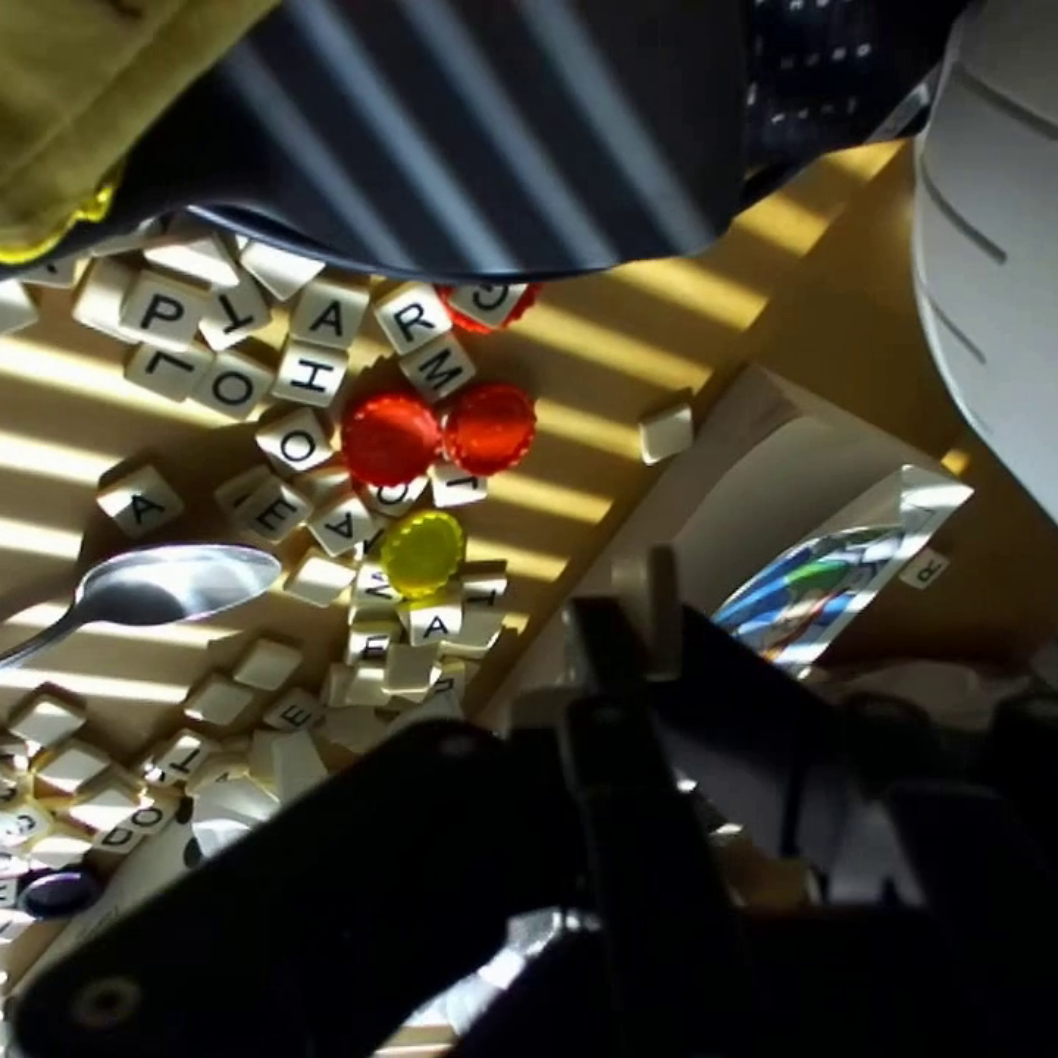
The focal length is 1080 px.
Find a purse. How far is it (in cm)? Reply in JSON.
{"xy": [44, 110], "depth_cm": 15.1}
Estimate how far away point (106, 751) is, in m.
0.386
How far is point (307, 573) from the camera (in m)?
0.359
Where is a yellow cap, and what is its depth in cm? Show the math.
Position in the image: (423, 553)
Edges: (386, 581), (462, 528)
Apparent size = √((462 − 386)² + (581 − 528)²) = 93 px
Real size ≈ 3.1 cm
Distance = focal length × real size ÷ apparent size = 1080 × 3.1 ÷ 93 = 36.0 cm
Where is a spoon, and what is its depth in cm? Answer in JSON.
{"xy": [166, 587], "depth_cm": 33.6}
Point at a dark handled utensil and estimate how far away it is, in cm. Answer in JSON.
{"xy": [476, 160], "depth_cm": 24.5}
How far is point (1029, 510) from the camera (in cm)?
48.7
